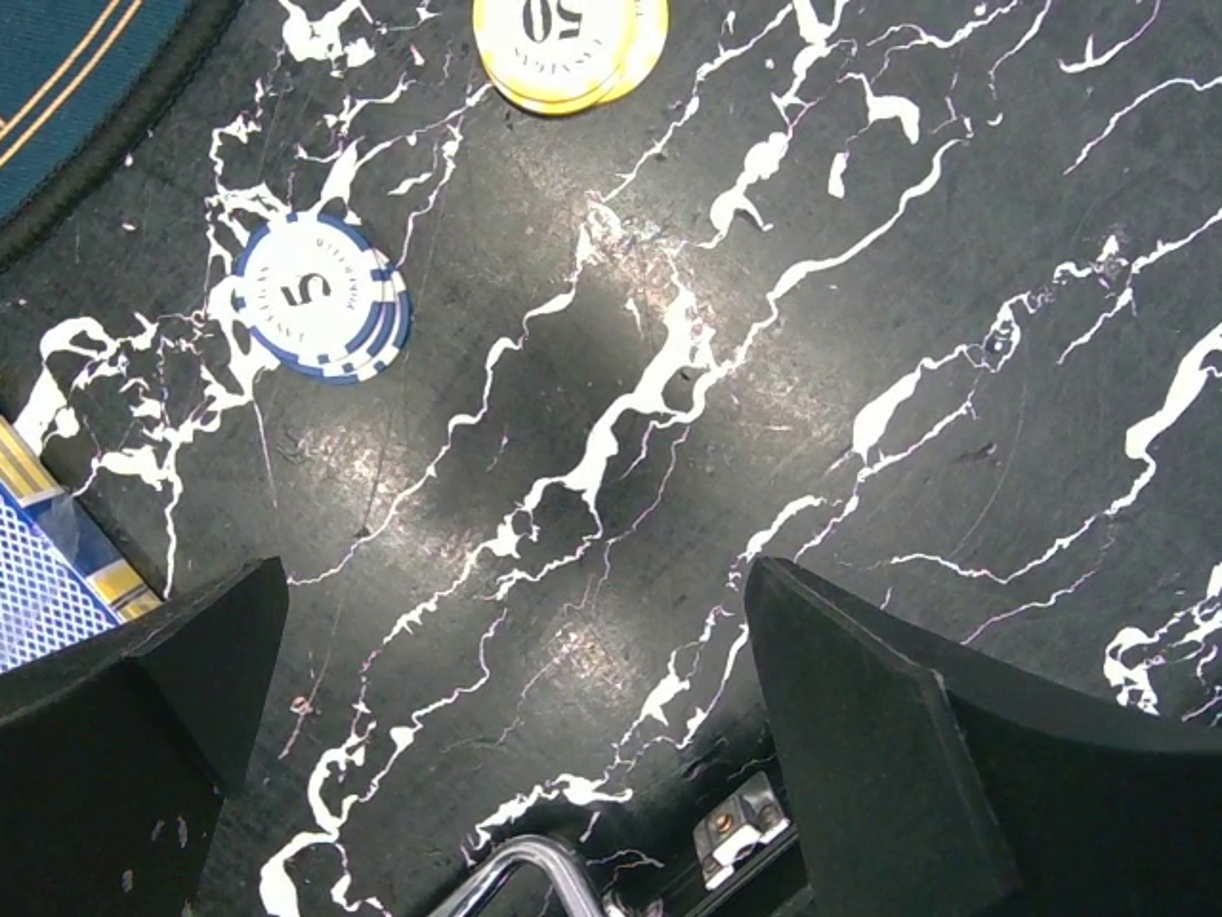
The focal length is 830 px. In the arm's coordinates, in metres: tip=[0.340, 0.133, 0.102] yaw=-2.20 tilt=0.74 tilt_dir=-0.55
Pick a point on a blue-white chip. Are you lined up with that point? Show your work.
Blue-white chip: pixel (312, 277)
Going straight down, the gripper lands at: (534, 491)
Error right in the picture ≈ -0.058 m
Error up in the picture ≈ 0.059 m
Picture right, in the arm's axes = (cos(yaw), sin(yaw)) = (cos(-2.20), sin(-2.20)) = (-0.589, -0.808)
Picture up, in the arm's axes = (-sin(yaw), cos(yaw)) = (0.808, -0.589)
Move = error right × picture right + error up × picture up = -0.058 × (-0.589, -0.808) + 0.059 × (0.808, -0.589) = (0.082, 0.012) m
New position = tip + move = (0.340, 0.133) + (0.082, 0.012) = (0.422, 0.145) m
Length of the move = √(0.082² + 0.012²) = 0.083 m
Lined up (within 0.02 m)? 0.083 ≥ 0.02, so no
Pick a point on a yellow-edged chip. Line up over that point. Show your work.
Yellow-edged chip: pixel (554, 42)
Going straight down, the gripper lands at: (534, 491)
Error right in the picture ≈ 0.005 m
Error up in the picture ≈ 0.117 m
Picture right, in the arm's axes = (cos(yaw), sin(yaw)) = (cos(-2.20), sin(-2.20)) = (-0.589, -0.808)
Picture up, in the arm's axes = (-sin(yaw), cos(yaw)) = (0.808, -0.589)
Move = error right × picture right + error up × picture up = 0.005 × (-0.589, -0.808) + 0.117 × (0.808, -0.589) = (0.092, -0.073) m
New position = tip + move = (0.340, 0.133) + (0.092, -0.073) = (0.432, 0.060) m
Length of the move = √(0.092² + (-0.073)²) = 0.117 m
Lined up before the move (within 0.02 m)? 0.117 ≥ 0.02, so no
